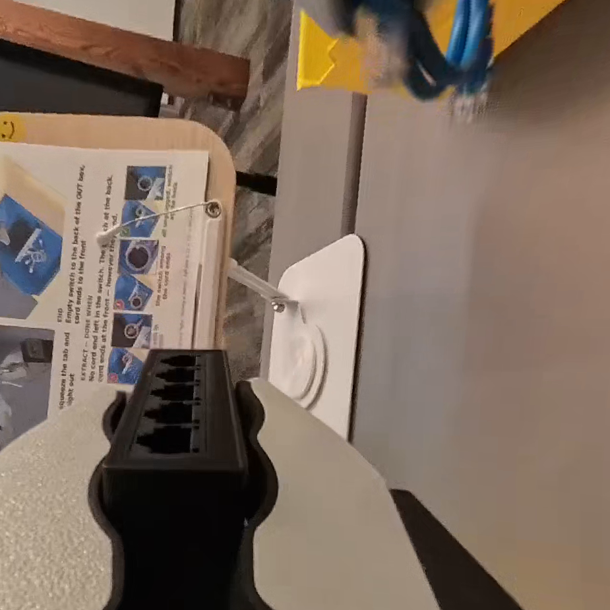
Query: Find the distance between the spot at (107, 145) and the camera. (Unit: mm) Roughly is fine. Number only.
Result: 432
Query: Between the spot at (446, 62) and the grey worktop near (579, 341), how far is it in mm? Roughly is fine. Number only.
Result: 191
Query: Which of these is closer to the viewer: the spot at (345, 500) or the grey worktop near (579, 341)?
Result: spot at (345, 500)
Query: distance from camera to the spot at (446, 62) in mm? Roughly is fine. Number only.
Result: 160
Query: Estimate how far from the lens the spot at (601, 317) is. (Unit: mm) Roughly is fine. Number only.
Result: 297
